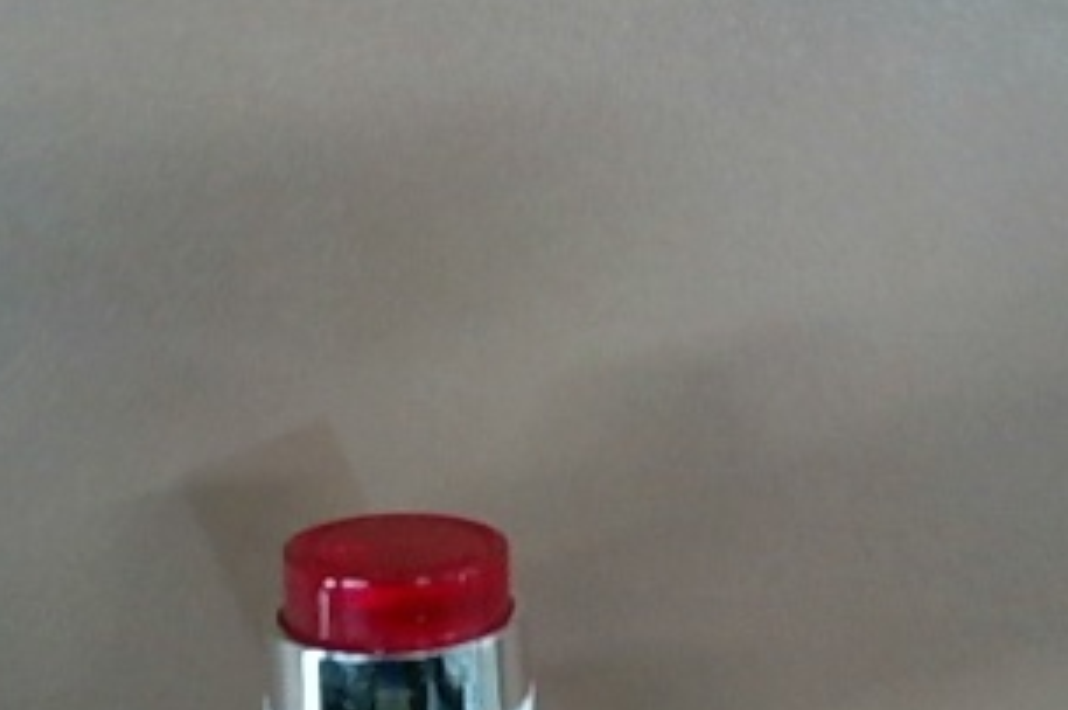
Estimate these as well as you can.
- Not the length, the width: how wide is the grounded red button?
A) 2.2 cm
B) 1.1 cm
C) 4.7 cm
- A)
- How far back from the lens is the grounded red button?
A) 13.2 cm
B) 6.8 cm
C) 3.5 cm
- A)
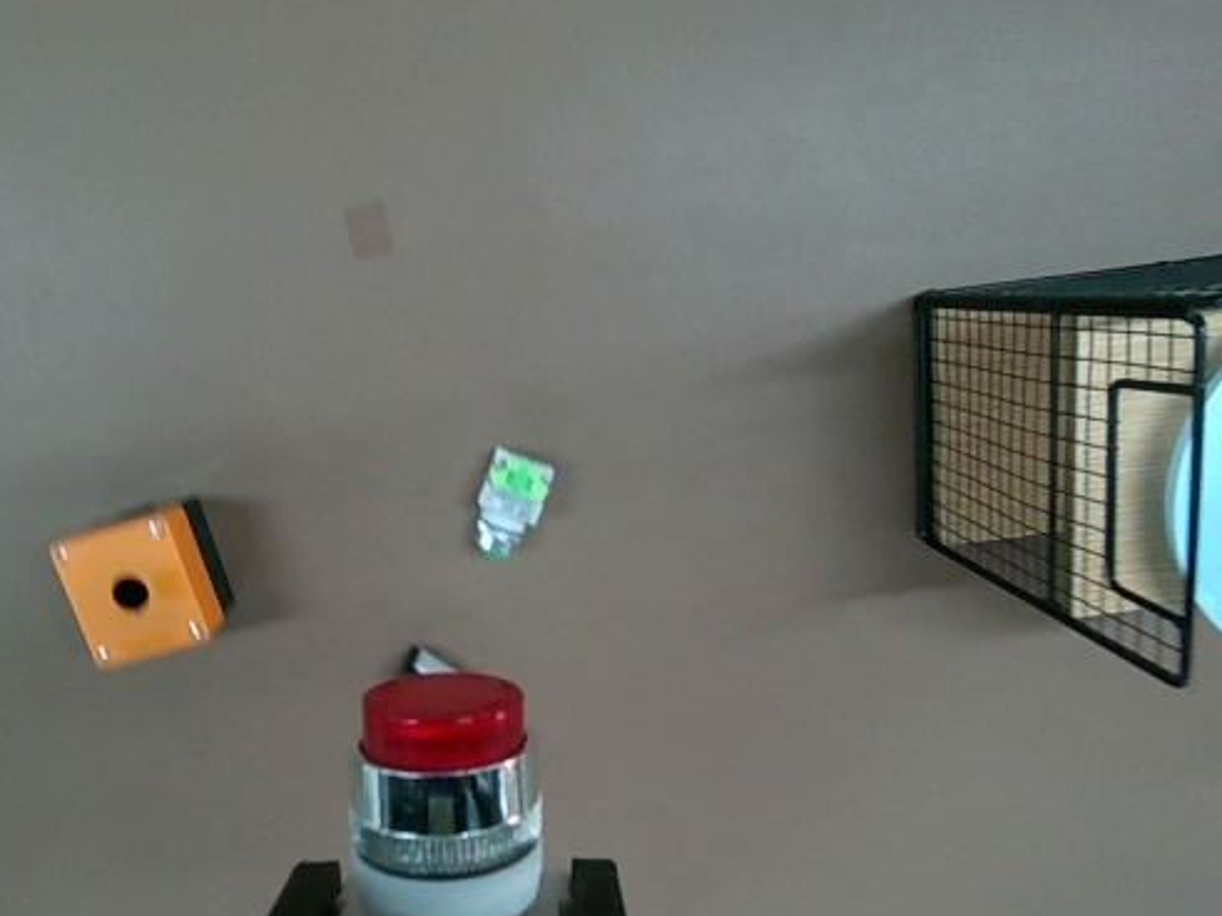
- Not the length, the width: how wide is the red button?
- 2.2 cm
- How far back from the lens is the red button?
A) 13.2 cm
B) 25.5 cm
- A)
